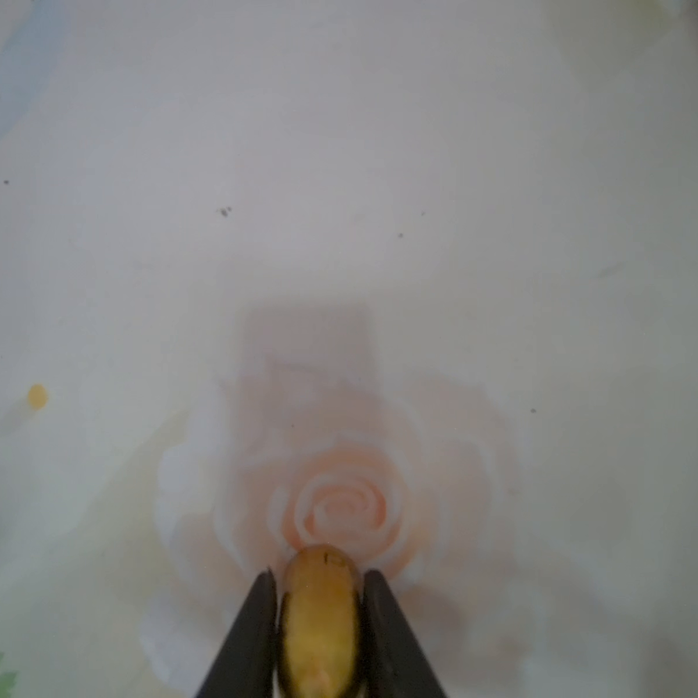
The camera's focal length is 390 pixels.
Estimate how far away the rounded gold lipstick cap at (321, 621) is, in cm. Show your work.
True size: about 1.6 cm
Edges: (280, 621), (359, 622)
Size in the image = sqrt((359 - 280)^2 + (622 - 621)^2) = 79 px
Distance from the camera = focal length * true size / size in the image = 390 * 1.6 / 79 = 7.9 cm
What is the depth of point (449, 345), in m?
0.099
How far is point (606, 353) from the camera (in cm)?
9.6
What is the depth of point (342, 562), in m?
0.099
